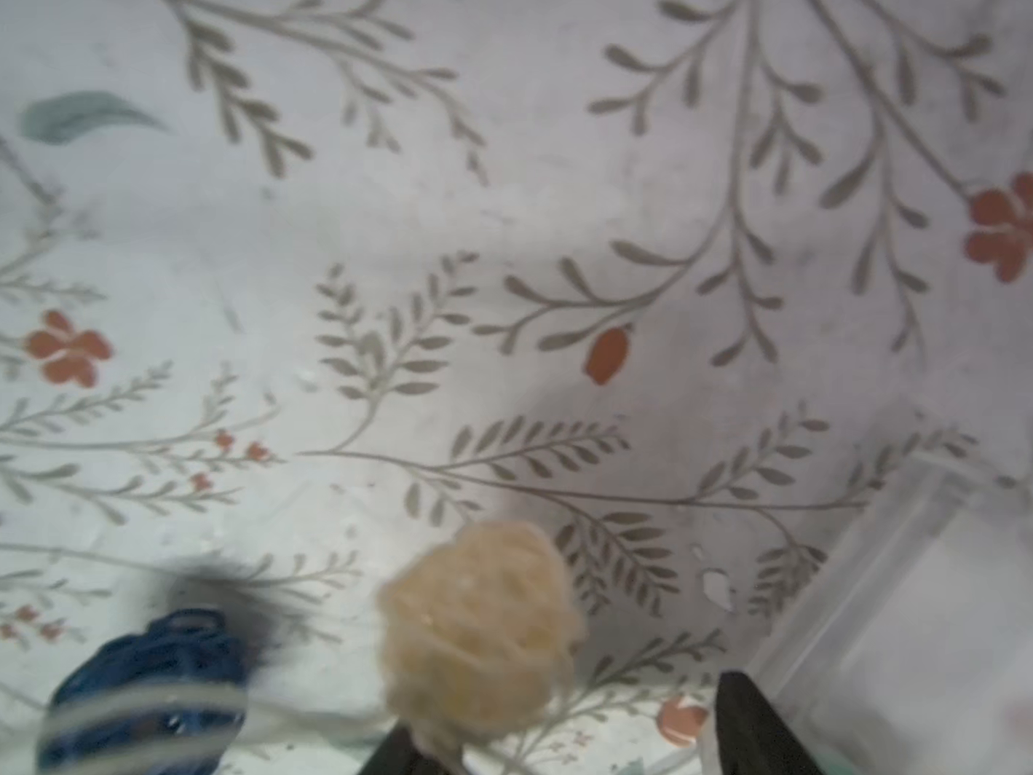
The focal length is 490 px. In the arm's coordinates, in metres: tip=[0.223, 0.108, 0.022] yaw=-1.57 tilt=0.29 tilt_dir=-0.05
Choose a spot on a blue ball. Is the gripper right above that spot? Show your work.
Blue ball: pixel (185, 650)
Spot straight below the gripper: (592, 652)
Offset right in the picture ≈ -0.078 m
Offset up in the picture ≈ 0.009 m
Picture right, in the arm's axes = (cos(yaw), sin(yaw)) = (cos(-1.57), sin(-1.57)) = (0.001, -1.000)
Picture up, in the arm's axes = (-sin(yaw), cos(yaw)) = (1.000, 0.001)
Move = offset right × picture right + offset up × picture up = -0.078 × (0.001, -1.000) + 0.009 × (1.000, 0.001) = (0.009, 0.078) m
Target = tip + move = (0.223, 0.108) + (0.009, 0.078) = (0.232, 0.186) m
Length of the move = √(0.009² + 0.078²) = 0.079 m
Lined up (within 0.02 m)? 0.079 ≥ 0.02, so no
